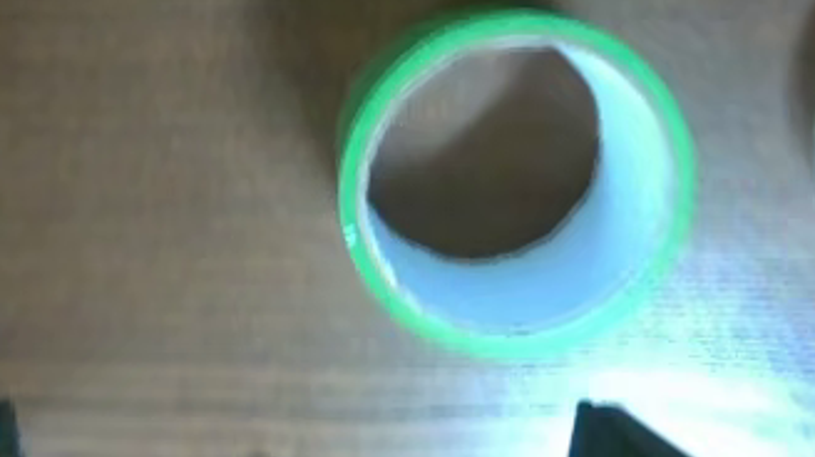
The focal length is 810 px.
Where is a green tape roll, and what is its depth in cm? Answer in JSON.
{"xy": [513, 306], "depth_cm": 22.8}
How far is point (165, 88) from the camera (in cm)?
25.1
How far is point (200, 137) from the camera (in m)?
0.254
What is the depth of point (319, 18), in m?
0.245
